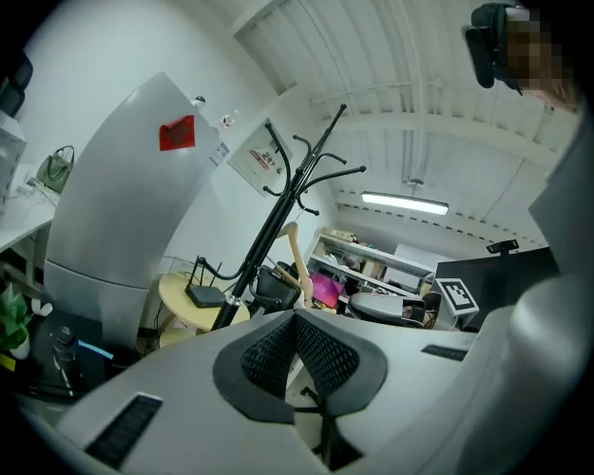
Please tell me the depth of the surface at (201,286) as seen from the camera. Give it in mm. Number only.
783
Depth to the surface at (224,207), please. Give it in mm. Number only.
1032
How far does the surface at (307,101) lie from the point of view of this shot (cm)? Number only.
130
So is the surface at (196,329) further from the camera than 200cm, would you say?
Nope
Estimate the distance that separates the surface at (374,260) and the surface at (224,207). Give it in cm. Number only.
240
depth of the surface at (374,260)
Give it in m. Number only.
2.32
